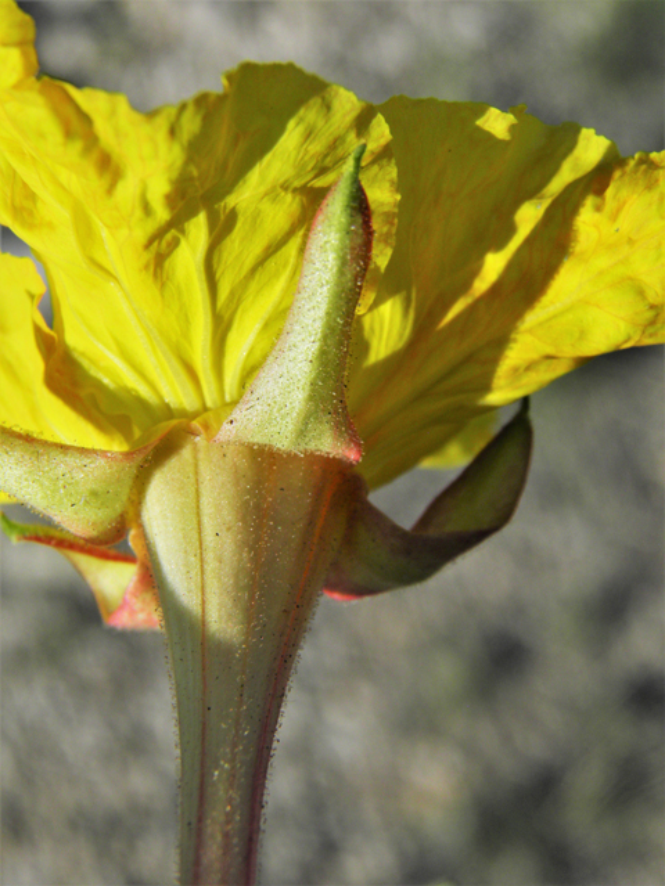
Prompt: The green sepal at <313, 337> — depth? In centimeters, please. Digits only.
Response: 5.1

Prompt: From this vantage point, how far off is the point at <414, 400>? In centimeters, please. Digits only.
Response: 6.2

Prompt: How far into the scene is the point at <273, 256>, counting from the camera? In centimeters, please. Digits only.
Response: 5.6

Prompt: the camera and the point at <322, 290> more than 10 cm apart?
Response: No.

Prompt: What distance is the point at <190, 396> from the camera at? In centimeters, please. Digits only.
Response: 5.9

